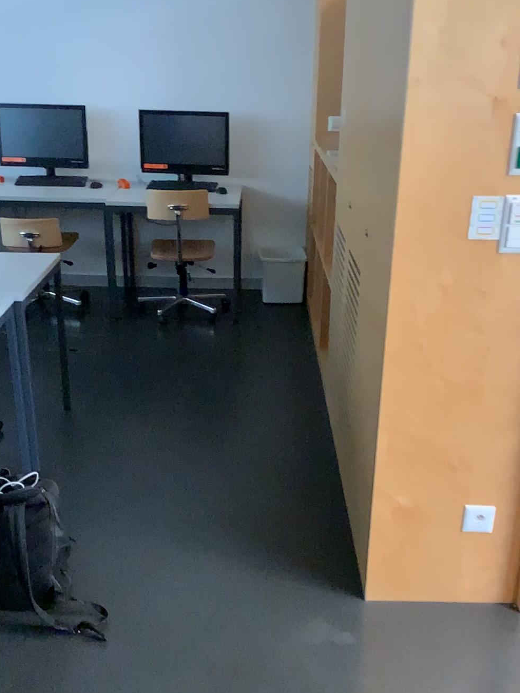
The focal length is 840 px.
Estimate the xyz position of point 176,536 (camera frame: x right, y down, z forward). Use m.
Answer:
(-0.29, 0.66, 2.90)

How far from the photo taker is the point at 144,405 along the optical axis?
13.1ft

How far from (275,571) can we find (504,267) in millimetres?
1218

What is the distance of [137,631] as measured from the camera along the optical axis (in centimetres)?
240

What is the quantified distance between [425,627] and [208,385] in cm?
207

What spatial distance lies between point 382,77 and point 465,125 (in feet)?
2.49

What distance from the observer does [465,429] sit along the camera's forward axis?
7.81 feet

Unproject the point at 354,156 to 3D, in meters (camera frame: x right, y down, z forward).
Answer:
(0.35, -0.71, 3.18)

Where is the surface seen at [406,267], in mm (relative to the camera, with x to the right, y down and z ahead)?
(387, -208, 2239)

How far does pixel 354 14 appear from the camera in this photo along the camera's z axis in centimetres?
314

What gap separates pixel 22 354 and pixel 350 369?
1.60 metres

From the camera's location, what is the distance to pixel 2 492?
2.44 meters

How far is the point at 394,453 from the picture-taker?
94.3 inches

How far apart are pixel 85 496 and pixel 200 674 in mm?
1097

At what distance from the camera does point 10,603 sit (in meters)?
2.45

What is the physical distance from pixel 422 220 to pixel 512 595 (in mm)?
1190

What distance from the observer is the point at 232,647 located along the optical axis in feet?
7.69

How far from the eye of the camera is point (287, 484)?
3276mm
